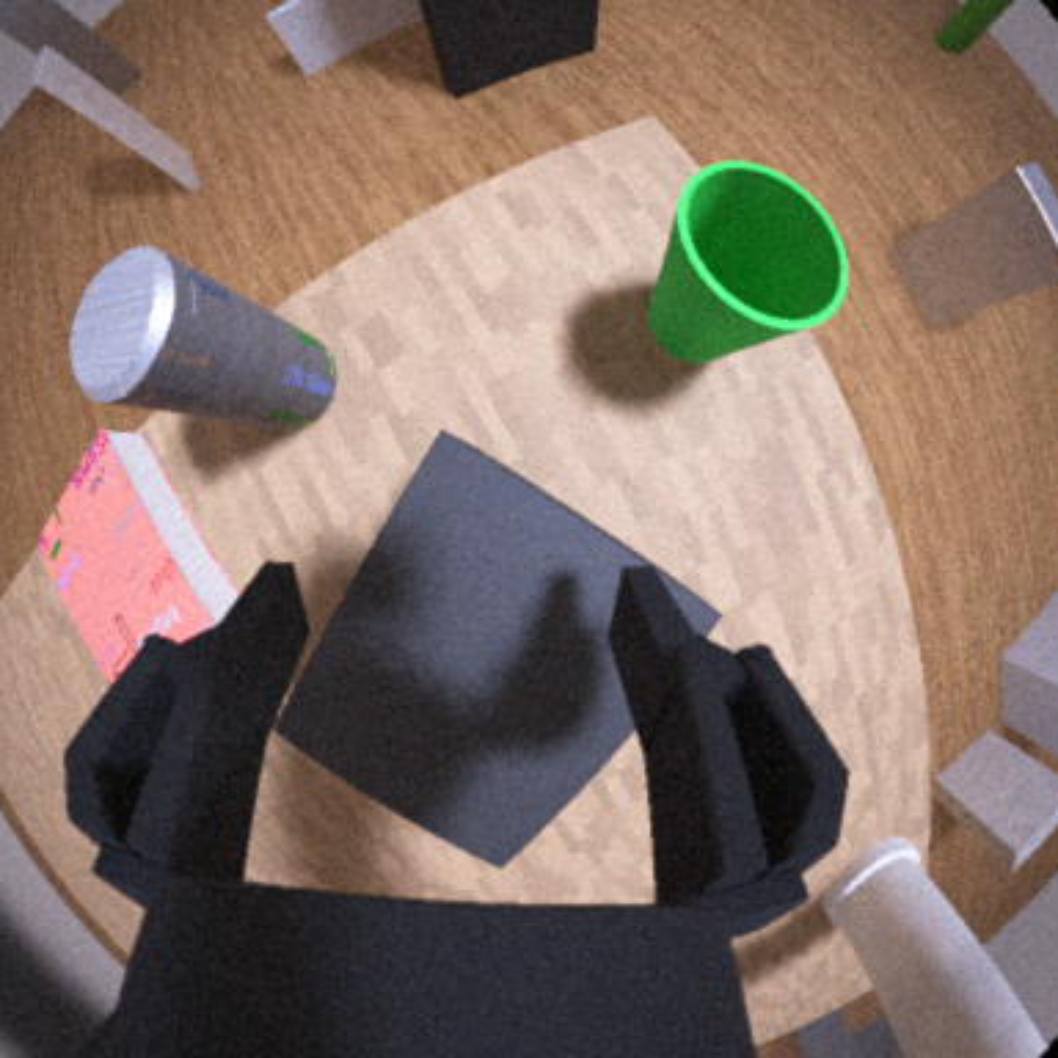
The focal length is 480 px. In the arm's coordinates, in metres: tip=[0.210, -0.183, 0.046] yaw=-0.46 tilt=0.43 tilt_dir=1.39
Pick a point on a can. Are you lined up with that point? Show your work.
Can: pixel (194, 348)
Where the gripper would land: (478, 572)
Offset right in the image ≈ -0.086 m
Offset up in the image ≈ 0.073 m
Image right, in the arm's axes = (cos(yaw), sin(yaw)) = (cos(-0.46), sin(-0.46)) = (0.896, -0.444)
Image up, in the arm's axes = (-sin(yaw), cos(yaw)) = (0.444, 0.896)
Move = offset right · image right + offset up · image up = -0.086 · (0.896, -0.444) + 0.073 · (0.444, 0.896) = (-0.045, 0.104) m
New position = tip + move = (0.210, -0.183) + (-0.045, 0.104) = (0.165, -0.079) m
Distance to move = √((-0.045)² + 0.104²) = 0.113 m
Lined up (within 0.02 m)? 0.113 ≥ 0.02, so no
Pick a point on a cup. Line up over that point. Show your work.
Cup: pixel (750, 260)
Where the gripper would land: (478, 572)
Offset right in the image ≈ 0.115 m
Offset up in the image ≈ 0.132 m
Image right, in the arm's axes = (cos(yaw), sin(yaw)) = (cos(-0.46), sin(-0.46)) = (0.896, -0.444)
Image up, in the arm's axes = (-sin(yaw), cos(yaw)) = (0.444, 0.896)
Move = offset right · image right + offset up · image up = 0.115 · (0.896, -0.444) + 0.132 · (0.444, 0.896) = (0.162, 0.067) m
New position = tip + move = (0.210, -0.183) + (0.162, 0.067) = (0.372, -0.116) m
Distance to move = √(0.162² + 0.067²) = 0.175 m
Lined up before the move (within 0.02 m)? 0.175 ≥ 0.02, so no
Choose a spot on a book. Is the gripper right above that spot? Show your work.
Book: pixel (130, 555)
Where the gripper would land: (478, 572)
Offset right in the image ≈ -0.210 m
Offset up in the image ≈ -0.009 m (as if seen from straight overhead; perspective puts the point's pixel above the landing spot)
Image right, in the arm's axes = (cos(yaw), sin(yaw)) = (cos(-0.46), sin(-0.46)) = (0.896, -0.444)
Image up, in the arm's axes = (-sin(yaw), cos(yaw)) = (0.444, 0.896)
Move = offset right · image right + offset up · image up = -0.210 · (0.896, -0.444) + (-0.009) · (0.444, 0.896) = (-0.192, 0.085) m
New position = tip + move = (0.210, -0.183) + (-0.192, 0.085) = (0.018, -0.098) m
Distance to move = √((-0.192)² + 0.085²) = 0.210 m
Lined up (within 0.02 m)? 0.210 ≥ 0.02, so no
